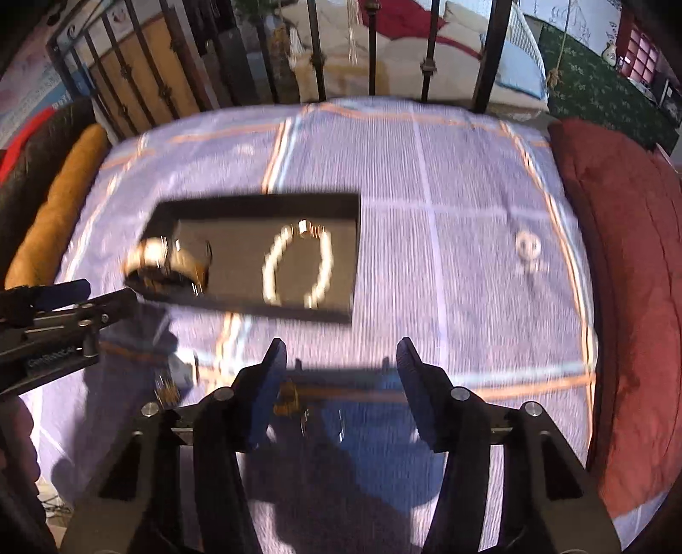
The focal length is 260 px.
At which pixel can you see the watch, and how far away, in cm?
[166, 260], 16.5 cm

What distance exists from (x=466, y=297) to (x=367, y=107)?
0.904 feet

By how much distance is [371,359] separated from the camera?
0.175 meters

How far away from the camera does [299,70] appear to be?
768 millimetres

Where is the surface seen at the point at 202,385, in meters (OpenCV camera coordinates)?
(-0.106, 0.085, 0.170)

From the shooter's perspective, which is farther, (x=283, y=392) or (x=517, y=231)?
(x=517, y=231)

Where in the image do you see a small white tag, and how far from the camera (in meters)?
[181,375], 0.172 meters

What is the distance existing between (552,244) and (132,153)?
0.633 metres

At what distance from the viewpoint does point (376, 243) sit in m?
0.218

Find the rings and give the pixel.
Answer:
(284, 409)

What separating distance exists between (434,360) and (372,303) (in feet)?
0.207

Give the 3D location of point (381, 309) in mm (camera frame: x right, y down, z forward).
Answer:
(31, 25, 193)

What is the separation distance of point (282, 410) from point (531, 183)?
33.3 cm

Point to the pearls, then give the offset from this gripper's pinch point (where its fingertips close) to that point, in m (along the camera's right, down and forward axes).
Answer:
[298, 264], offset (-0.035, -0.045, 0.083)

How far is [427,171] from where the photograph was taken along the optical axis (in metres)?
0.250

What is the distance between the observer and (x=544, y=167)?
0.241m

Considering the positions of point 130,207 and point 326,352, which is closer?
point 326,352

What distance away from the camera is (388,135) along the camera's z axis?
27.7 centimetres

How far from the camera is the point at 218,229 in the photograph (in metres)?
0.235

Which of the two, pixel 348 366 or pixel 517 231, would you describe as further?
pixel 517 231

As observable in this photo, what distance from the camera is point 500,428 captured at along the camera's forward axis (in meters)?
0.053
